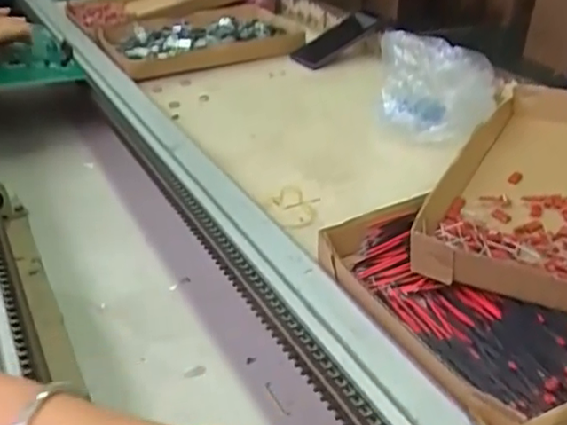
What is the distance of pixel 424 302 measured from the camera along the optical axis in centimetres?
47.7

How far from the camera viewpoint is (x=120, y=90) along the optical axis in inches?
38.44

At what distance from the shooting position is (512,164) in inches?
22.87

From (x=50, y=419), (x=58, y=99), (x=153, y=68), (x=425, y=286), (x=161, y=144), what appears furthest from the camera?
(x=58, y=99)

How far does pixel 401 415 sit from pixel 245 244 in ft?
0.71

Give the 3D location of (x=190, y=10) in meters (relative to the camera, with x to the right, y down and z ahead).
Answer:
(-0.188, -0.409, 1.241)

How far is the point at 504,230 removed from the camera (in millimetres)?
506

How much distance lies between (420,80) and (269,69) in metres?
0.37

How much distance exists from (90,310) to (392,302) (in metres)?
0.36

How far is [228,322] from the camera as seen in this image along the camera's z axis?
63.5 centimetres

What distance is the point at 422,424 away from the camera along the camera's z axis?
14.60 inches

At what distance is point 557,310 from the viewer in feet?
1.42

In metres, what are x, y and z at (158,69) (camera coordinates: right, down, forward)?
(-0.204, -0.233, 1.002)

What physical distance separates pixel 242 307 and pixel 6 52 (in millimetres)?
794

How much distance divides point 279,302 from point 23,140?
2.933ft

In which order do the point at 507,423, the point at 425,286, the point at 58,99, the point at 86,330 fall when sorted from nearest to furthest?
1. the point at 507,423
2. the point at 425,286
3. the point at 86,330
4. the point at 58,99

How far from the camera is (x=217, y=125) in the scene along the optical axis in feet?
2.89

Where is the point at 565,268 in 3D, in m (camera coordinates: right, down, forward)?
(0.207, 0.041, 0.452)

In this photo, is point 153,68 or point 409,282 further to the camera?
point 153,68

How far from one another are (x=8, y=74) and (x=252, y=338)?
67.6 centimetres

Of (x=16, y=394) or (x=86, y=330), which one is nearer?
(x=16, y=394)

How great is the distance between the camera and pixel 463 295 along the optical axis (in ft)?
1.54

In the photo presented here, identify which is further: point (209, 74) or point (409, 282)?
point (209, 74)
